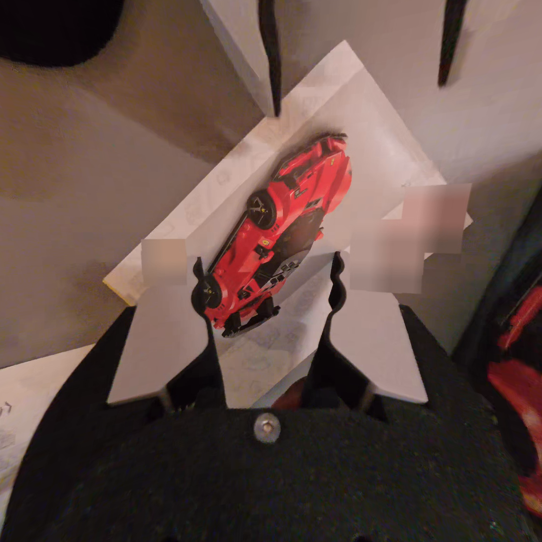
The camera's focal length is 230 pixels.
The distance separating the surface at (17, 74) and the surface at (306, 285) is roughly 20.3 centimetres.
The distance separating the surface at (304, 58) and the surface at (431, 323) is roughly 18.0 centimetres.
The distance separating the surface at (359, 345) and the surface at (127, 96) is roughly 17.2 centimetres.
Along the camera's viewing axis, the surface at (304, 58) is 12.4 centimetres out.
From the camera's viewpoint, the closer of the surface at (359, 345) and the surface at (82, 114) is the surface at (359, 345).
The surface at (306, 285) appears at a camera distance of 14.9 centimetres.
